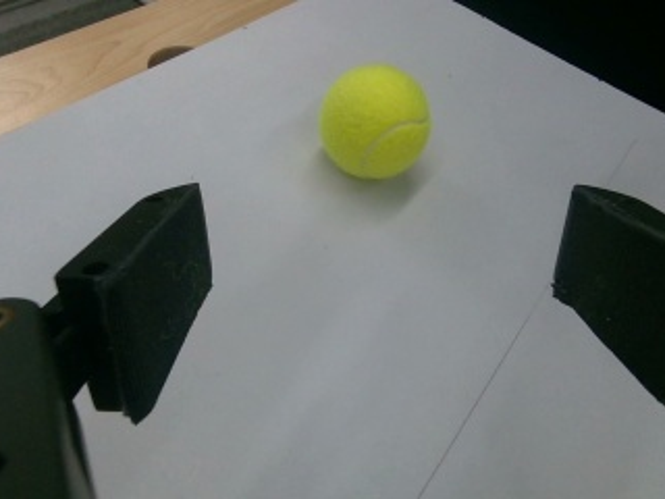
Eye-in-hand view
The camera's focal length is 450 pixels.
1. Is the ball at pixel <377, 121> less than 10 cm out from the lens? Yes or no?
No
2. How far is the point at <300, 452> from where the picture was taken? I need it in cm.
19.2
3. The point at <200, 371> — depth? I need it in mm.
206
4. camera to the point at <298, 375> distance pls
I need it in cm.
21.1
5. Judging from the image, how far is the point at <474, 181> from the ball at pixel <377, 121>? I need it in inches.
3.8
